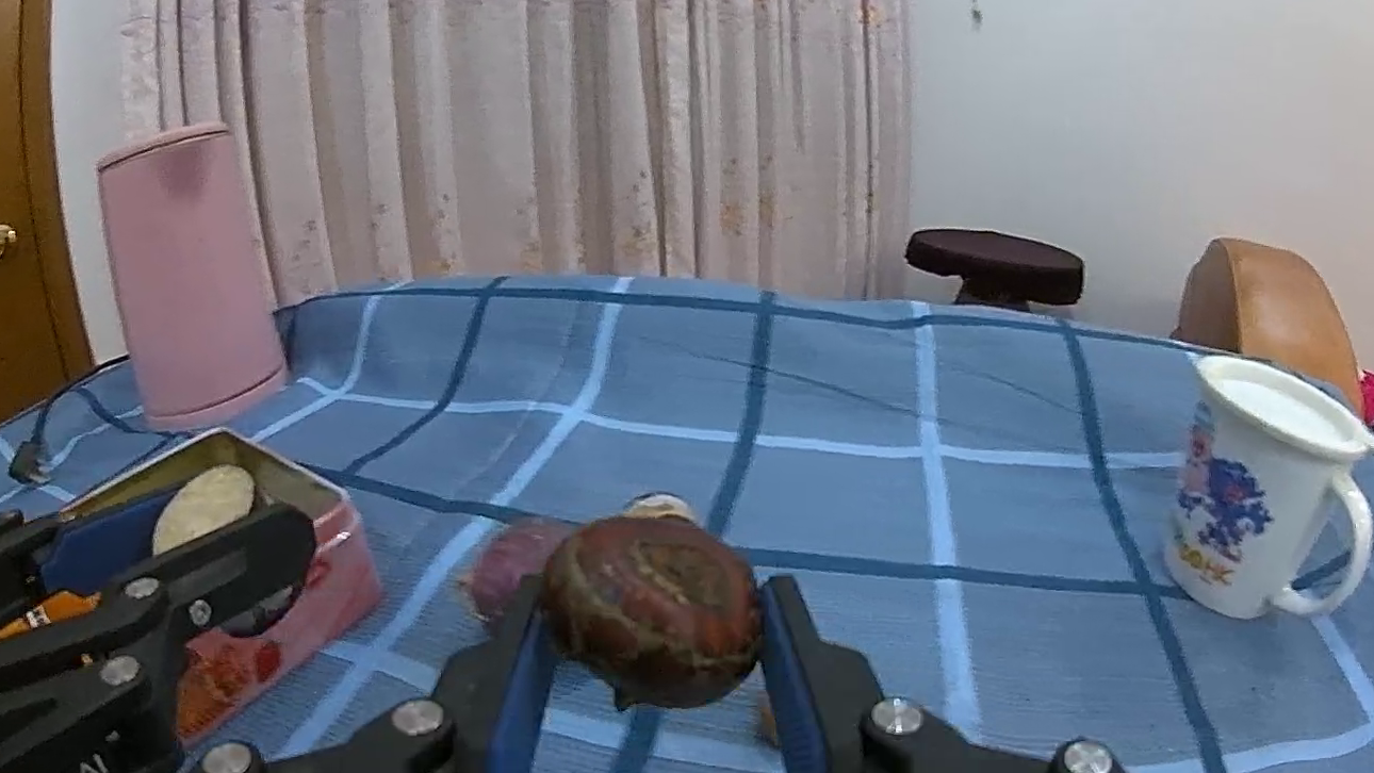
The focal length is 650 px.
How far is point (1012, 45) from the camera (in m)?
1.84
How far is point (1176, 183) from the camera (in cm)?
163.3
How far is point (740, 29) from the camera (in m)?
1.54
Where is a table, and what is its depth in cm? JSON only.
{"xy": [886, 395], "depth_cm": 37.3}
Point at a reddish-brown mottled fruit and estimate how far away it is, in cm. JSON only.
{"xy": [652, 608], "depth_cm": 9.6}
